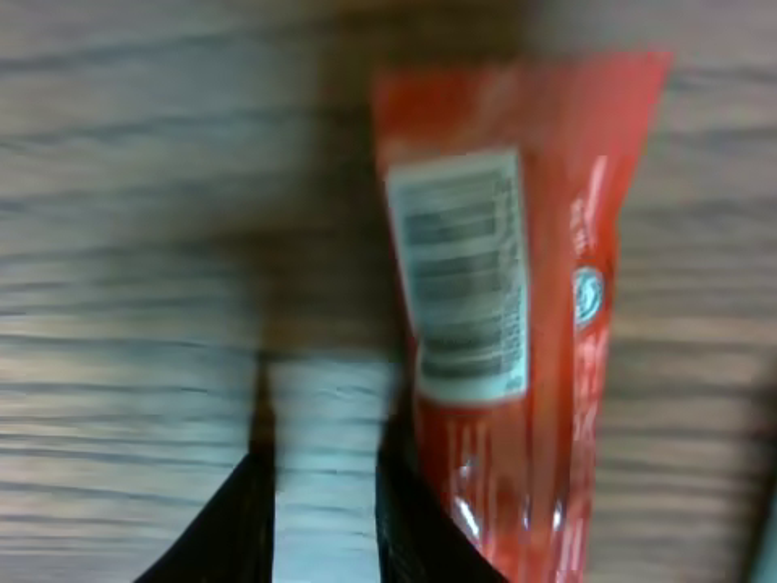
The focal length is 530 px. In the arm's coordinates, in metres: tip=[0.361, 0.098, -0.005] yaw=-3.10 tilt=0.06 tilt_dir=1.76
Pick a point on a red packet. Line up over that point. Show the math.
Red packet: pixel (515, 292)
Spot straight below the gripper: (330, 477)
Offset right in the image ≈ 0.025 m
Offset up in the image ≈ 0.041 m
Image right, in the arm's axes = (cos(yaw), sin(yaw)) = (cos(-3.10), sin(-3.10)) = (-0.999, -0.042)
Image up, in the arm's axes = (-sin(yaw), cos(yaw)) = (0.042, -0.999)
Move = offset right × image right + offset up × image up = 0.025 × (-0.999, -0.042) + 0.041 × (0.042, -0.999) = (-0.023, -0.042) m
Goal = tip + move = (0.361, 0.098) + (-0.023, -0.042) = (0.338, 0.056) m
Distance to move = √((-0.023)² + (-0.042)²) = 0.048 m
Lined up before moving (within 0.02 m)? 0.048 ≥ 0.02, so no
